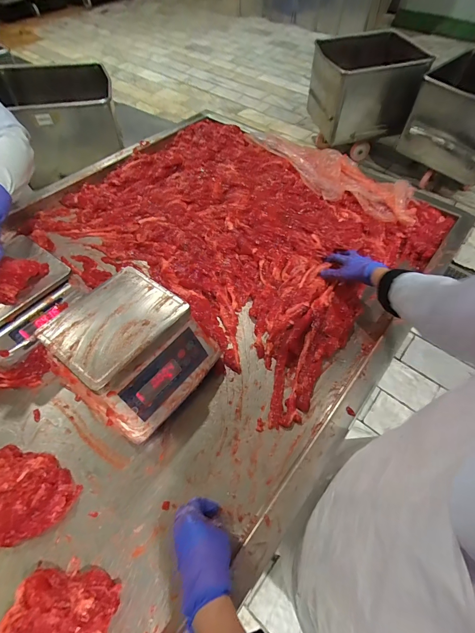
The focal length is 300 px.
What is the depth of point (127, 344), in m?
0.492
